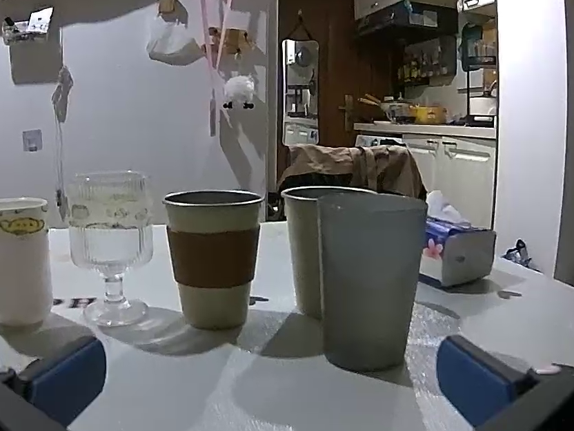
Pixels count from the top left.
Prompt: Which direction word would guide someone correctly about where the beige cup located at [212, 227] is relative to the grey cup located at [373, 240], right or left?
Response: left

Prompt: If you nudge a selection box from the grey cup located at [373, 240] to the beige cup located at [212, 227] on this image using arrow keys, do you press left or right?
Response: left

